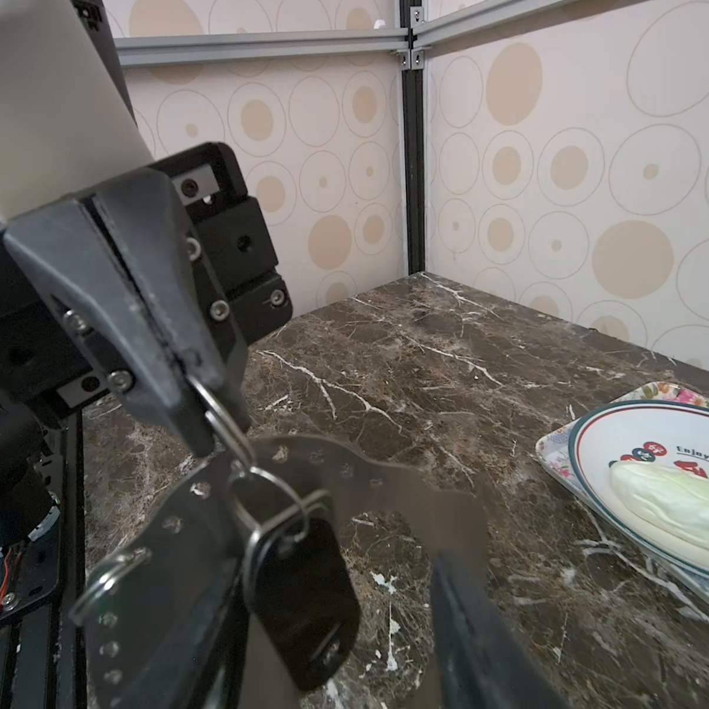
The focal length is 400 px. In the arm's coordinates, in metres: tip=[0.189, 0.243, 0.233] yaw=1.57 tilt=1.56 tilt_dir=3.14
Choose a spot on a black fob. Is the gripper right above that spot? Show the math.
Black fob: pixel (303, 595)
Where the gripper would land: (340, 578)
Error right in the picture ≈ -0.006 m
Error up in the picture ≈ -0.013 m
Picture right, in the arm's axes = (cos(yaw), sin(yaw)) = (cos(1.57), sin(1.57)) = (0.001, 1.000)
Picture up, in the arm's axes = (-sin(yaw), cos(yaw)) = (-1.000, 0.001)
Move = error right * picture right + error up * picture up = -0.006 * (0.001, 1.000) + (-0.013) * (-1.000, 0.001) = (0.013, -0.006) m
Target = tip + move = (0.189, 0.243) + (0.013, -0.006) = (0.202, 0.237) m
Distance to move = sqrt(0.013^2 + (-0.006)^2) = 0.014 m
Lined up (within 0.02 m)? 0.014 < 0.02, so yes
